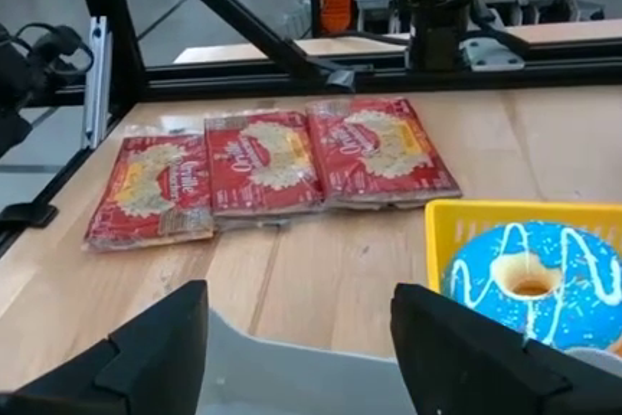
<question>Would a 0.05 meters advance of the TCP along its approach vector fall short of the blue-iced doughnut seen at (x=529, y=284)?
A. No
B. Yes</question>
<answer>B</answer>
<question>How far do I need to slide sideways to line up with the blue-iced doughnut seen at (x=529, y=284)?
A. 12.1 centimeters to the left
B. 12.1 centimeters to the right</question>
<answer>B</answer>
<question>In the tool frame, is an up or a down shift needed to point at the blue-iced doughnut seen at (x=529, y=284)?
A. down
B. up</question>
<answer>A</answer>
